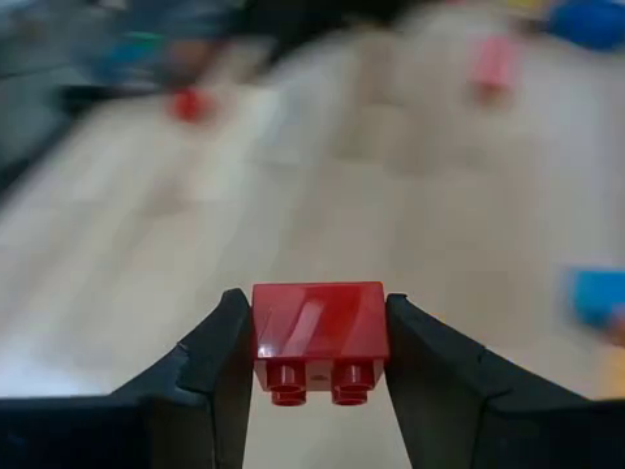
Where along the depth axis is the small red block at (320, 338), counting from the camera? Answer in a sentence.
As far as I can tell, the small red block at (320, 338) is 3.6 inches from the camera.
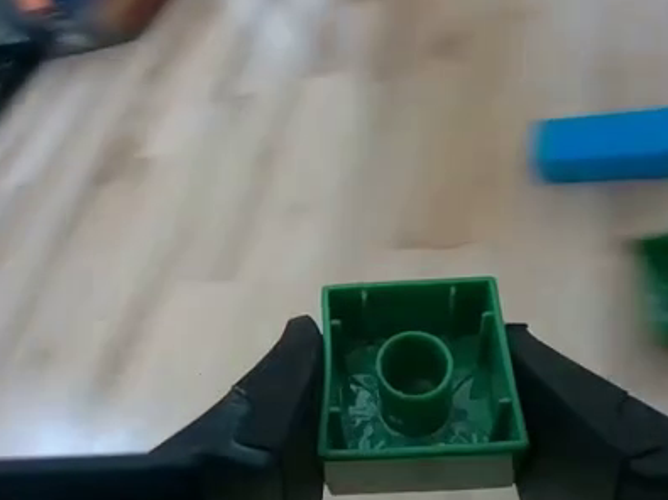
Where along the depth axis is the point at (327, 154), counting from the camera? Answer in a sentence.
As far as I can tell, the point at (327, 154) is 12.2 inches from the camera.
